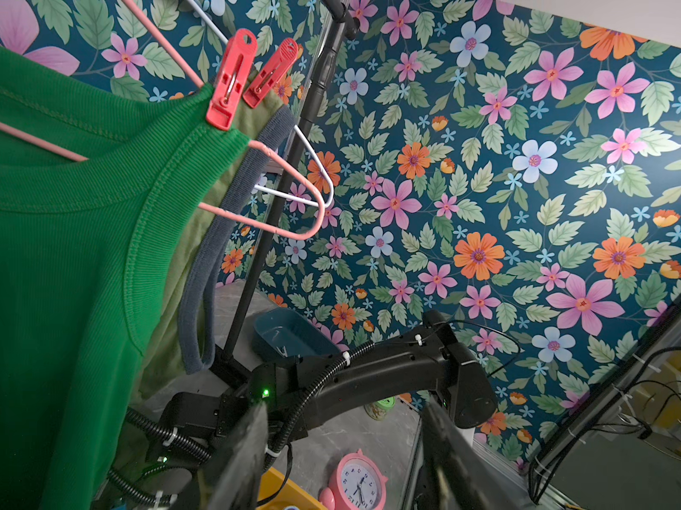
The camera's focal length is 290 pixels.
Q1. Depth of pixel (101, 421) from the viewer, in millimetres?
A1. Maybe 212 millimetres.

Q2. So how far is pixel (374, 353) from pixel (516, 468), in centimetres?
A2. About 78 centimetres, straight-line.

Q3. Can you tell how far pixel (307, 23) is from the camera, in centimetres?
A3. It's roughly 72 centimetres from the lens.

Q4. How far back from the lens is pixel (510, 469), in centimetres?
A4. Looks like 77 centimetres.

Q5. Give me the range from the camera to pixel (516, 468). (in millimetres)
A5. The camera is 778 millimetres from pixel (516, 468).

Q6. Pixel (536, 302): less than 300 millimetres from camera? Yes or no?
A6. no

